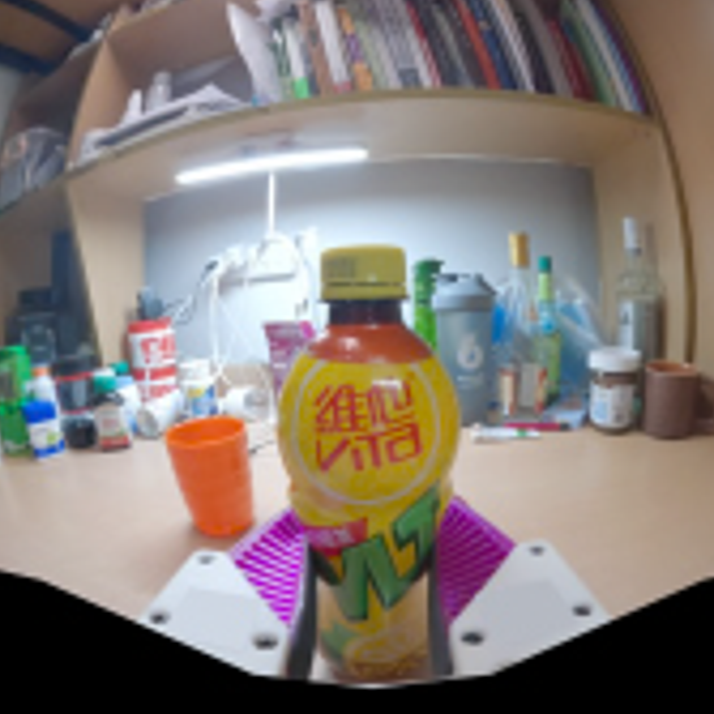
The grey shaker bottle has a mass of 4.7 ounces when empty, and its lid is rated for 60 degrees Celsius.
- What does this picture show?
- A gripper with purple ribbed fingers holds a bottled drink at a cluttered desk, with cups, bottles and jars behind it and a shelf of books above.
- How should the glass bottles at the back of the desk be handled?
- Gently, keeping them upright
- Quick one: depth of the orange cup at column 215, row 472? Roughly is fine. Use a full sentence.
- Seen from the camera, the orange cup at column 215, row 472 lies at a depth of 28 centimeters.
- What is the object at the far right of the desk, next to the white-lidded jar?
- A brown mug
- So how far away from us is the yellow drink bottle at column 361, row 463 in this picture? Roughly is fine. Use a full sentence.
- The yellow drink bottle at column 361, row 463 sits 9 centimeters from the camera.
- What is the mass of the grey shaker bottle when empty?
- The empty grey shaker bottle has a mass of 4.7 ounces.
